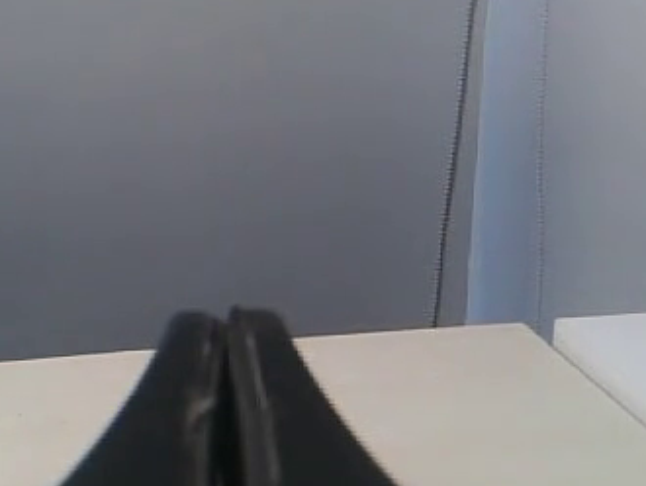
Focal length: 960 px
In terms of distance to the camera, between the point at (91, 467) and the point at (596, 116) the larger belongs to the point at (596, 116).
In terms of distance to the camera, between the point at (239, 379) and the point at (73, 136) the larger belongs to the point at (73, 136).
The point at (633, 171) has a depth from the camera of 100.3 cm.
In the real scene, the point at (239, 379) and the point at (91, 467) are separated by 2.0 cm, point to point.
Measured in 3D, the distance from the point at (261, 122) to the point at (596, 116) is 33.1 cm.
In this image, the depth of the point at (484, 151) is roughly 101.4 cm.
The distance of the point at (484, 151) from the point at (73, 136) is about 42.0 cm.
